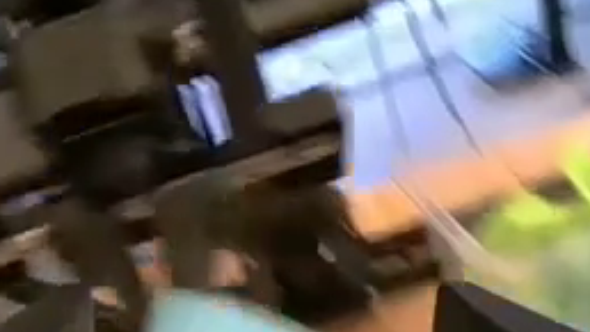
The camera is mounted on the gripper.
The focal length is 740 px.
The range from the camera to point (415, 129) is 2.729m.
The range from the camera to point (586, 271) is 0.500m.
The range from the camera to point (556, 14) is 2.744m.
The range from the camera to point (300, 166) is 0.327m.
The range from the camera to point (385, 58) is 3.309m.
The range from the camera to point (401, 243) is 0.747m.
